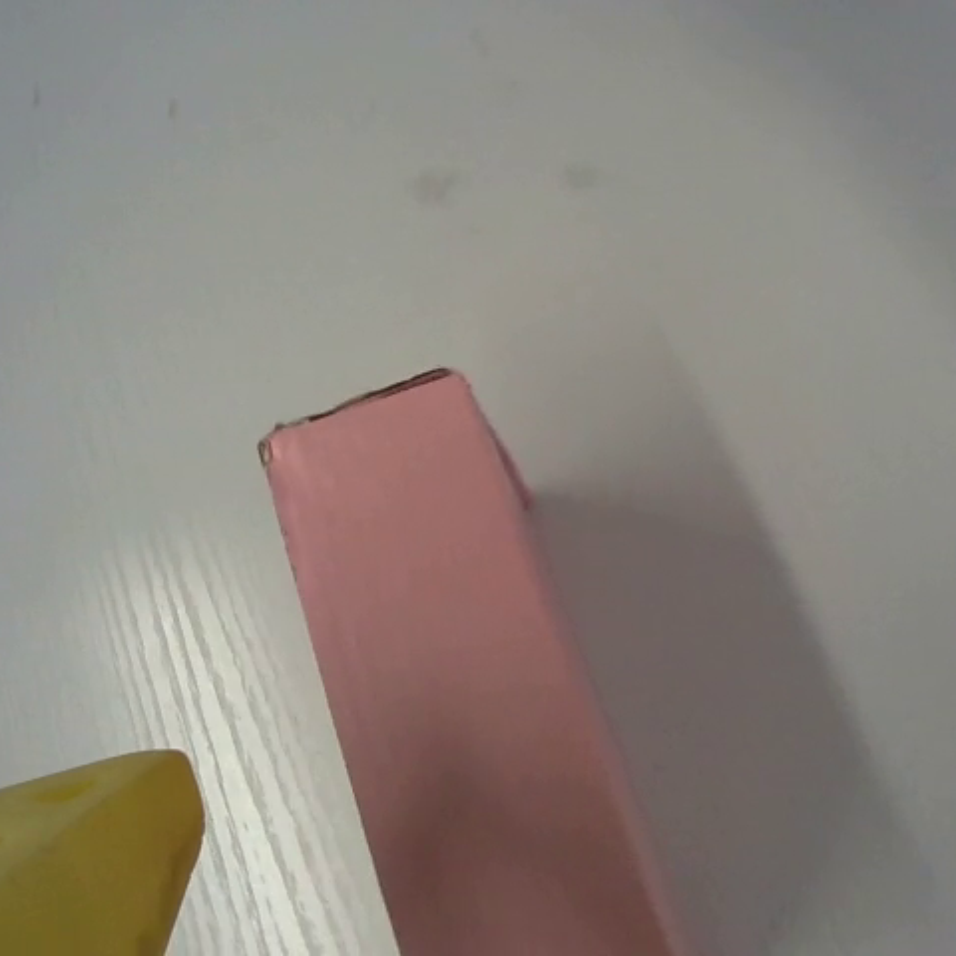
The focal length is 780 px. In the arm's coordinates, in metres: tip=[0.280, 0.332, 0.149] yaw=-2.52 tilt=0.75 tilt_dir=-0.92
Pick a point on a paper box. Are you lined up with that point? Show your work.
Paper box: pixel (469, 678)
Where the gripper would land if lowered vertically: (585, 759)
Error right in the picture ≈ -0.019 m
Error up in the picture ≈ 0.013 m
Picture right, in the arm's axes = (cos(yaw), sin(yaw)) = (cos(-2.52), sin(-2.52)) = (-0.813, -0.582)
Picture up, in the arm's axes = (-sin(yaw), cos(yaw)) = (0.582, -0.813)
Move = error right · picture right + error up · picture up = -0.019 · (-0.813, -0.582) + 0.013 · (0.582, -0.813) = (0.023, 0.000) m
Goal = tip + move = (0.280, 0.332) + (0.023, 0.000) = (0.303, 0.332) m
Distance to move = √(0.023² + 0.000²) = 0.023 m
Lined up (within 0.02 m)? 0.023 ≥ 0.02, so no
